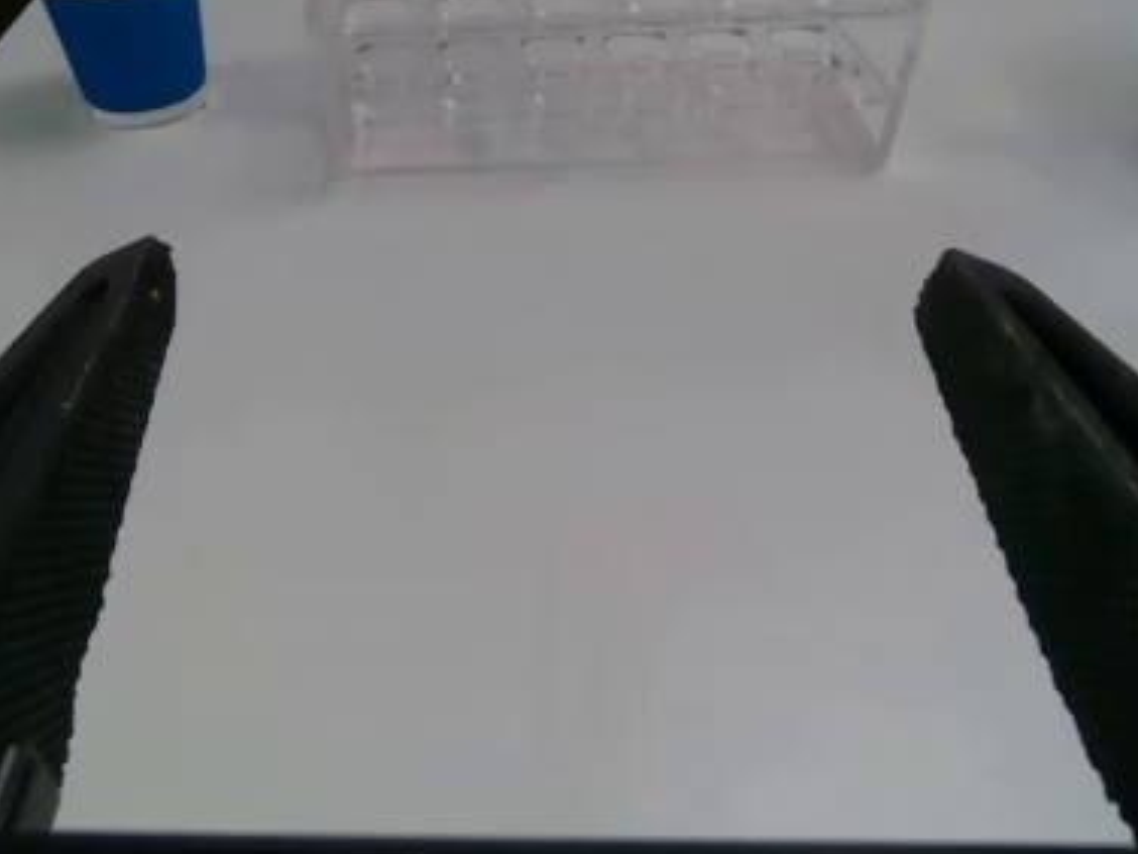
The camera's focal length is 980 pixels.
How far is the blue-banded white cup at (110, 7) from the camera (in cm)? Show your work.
Actual size ~ 6.3 cm
Edge pixels: (50, 12), (197, 0)
Size in the image = sqrt((197 - 50)**2 + (12 - 0)**2) = 147 px
Distance = focal length * actual size / size in the image = 980 * 6.3 / 147 = 42.0 cm
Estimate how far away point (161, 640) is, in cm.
25.7
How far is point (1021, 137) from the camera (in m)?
0.422
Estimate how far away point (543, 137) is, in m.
0.410
